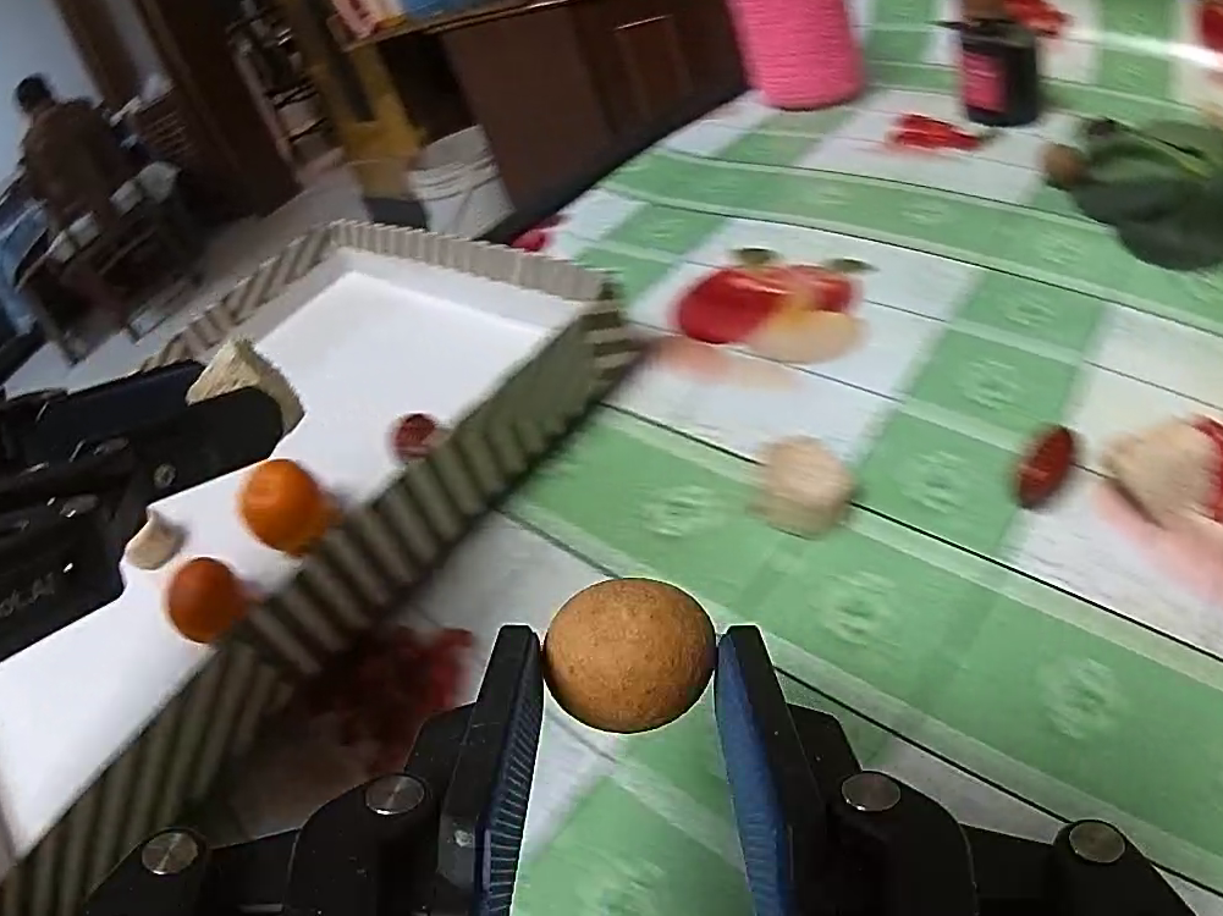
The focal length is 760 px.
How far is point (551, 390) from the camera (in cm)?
26.4
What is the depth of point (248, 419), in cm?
16.8
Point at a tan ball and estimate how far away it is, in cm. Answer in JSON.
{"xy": [632, 647], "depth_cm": 11.0}
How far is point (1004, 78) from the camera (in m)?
0.357
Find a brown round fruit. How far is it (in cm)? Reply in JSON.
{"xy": [204, 597], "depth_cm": 23.2}
